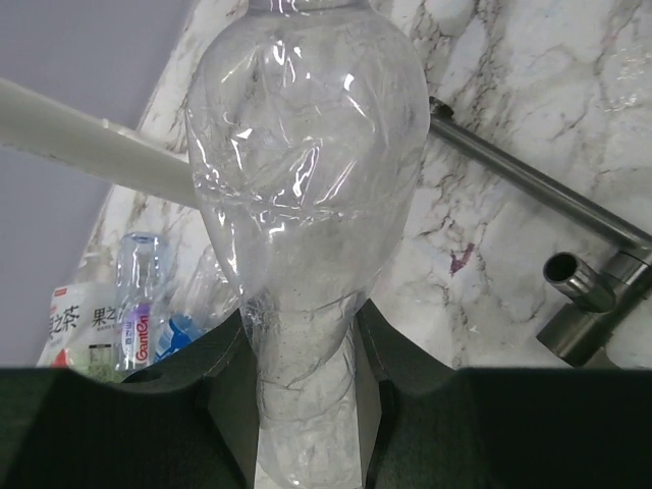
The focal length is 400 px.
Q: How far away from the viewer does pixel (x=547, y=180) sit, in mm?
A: approx. 249 millimetres
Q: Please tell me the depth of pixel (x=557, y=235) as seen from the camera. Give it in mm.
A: approx. 263 millimetres
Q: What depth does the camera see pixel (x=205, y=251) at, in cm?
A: approx. 45.5 centimetres
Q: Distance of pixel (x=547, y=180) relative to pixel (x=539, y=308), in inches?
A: approx. 3.3 inches
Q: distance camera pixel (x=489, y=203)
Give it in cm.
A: approx. 29.0 centimetres
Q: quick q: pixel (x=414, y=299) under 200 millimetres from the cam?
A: no
